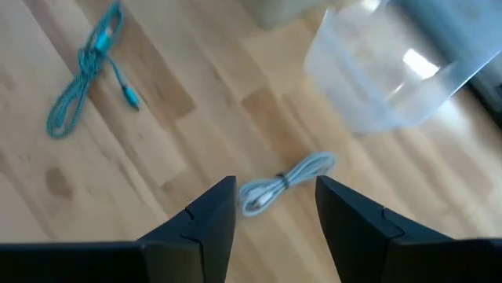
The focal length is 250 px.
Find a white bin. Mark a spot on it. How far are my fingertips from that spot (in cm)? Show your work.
Where the fingertips would meet: pixel (281, 185), depth ≈ 10.9 cm
White bin: pixel (377, 67), depth ≈ 33.2 cm
Forward = object depth - fingertip depth = 33.2 - 10.9 = 22.3 cm
Right of the fingertips ≈ 14.9 cm
Down from the fingertips ≈ -11.5 cm
Straight-line distance = sqrt(forward^2 + right^2 + down^2) = sqrt(22.3^2 + 14.9^2 + (-11.5)^2) = 29.2 cm
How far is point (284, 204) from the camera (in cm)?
27.7
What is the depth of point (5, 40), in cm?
26.0
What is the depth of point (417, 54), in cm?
34.6
